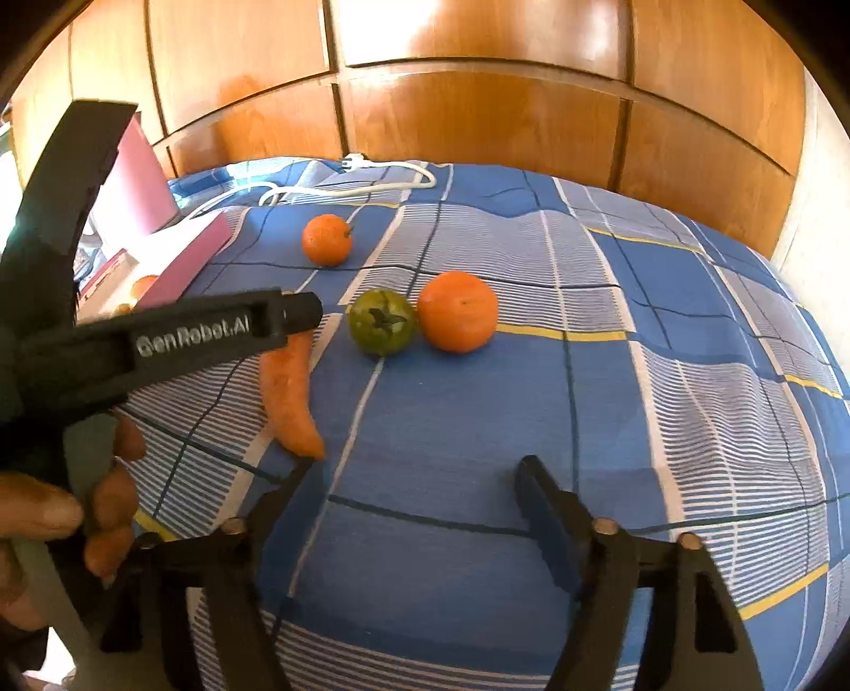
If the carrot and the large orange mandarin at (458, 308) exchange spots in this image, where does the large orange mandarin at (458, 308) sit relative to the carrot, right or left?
Left
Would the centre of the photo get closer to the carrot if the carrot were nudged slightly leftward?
No
